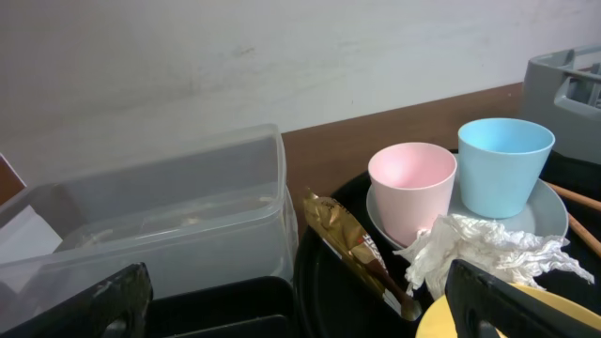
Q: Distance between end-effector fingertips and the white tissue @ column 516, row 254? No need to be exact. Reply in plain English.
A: The Euclidean distance from the gripper fingertips to the white tissue @ column 516, row 254 is 0.20 metres.
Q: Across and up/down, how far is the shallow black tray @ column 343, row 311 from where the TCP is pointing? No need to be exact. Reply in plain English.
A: The end effector points straight at the shallow black tray @ column 343, row 311 after shifting 0.04 metres to the right and 0.15 metres down.
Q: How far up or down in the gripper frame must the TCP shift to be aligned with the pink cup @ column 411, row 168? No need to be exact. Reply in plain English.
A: The up/down offset of the pink cup @ column 411, row 168 from the tool axis, in gripper coordinates, is 0.06 metres down.
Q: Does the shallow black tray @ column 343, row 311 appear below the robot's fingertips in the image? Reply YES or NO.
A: YES.
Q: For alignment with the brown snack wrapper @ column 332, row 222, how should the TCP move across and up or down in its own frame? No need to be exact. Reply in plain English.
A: The sideways and vertical offset from the gripper's axis to the brown snack wrapper @ column 332, row 222 is 0.03 metres to the right and 0.11 metres down.
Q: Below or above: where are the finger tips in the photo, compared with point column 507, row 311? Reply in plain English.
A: The finger tips appear above point column 507, row 311 in the photo.
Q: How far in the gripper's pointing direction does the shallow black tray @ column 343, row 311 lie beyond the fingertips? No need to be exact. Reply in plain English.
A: Along where the gripper points, the separation between its tips and the shallow black tray @ column 343, row 311 is 0.11 metres.
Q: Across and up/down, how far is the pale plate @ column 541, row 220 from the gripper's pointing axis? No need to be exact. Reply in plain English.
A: Aligning the claw with the pale plate @ column 541, row 220 in the gripper frame takes 0.23 metres to the right and 0.10 metres down.
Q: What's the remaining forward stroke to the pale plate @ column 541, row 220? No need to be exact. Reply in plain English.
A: Along the tool axis, the pale plate @ column 541, row 220 sits beyond the tool tip by 0.17 metres.
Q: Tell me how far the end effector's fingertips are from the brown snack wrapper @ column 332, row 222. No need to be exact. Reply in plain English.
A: Straight-line range from the fingertips to the brown snack wrapper @ column 332, row 222: 0.22 metres.
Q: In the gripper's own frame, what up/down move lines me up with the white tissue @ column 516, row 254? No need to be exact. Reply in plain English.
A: In the gripper's own frame, the vertical correction needed to align with the white tissue @ column 516, row 254 is 0.08 metres down.
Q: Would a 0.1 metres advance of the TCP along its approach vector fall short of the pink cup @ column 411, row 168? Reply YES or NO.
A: YES.
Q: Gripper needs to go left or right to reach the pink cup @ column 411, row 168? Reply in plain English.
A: Compared with the jaws, the pink cup @ column 411, row 168 is off to the right.
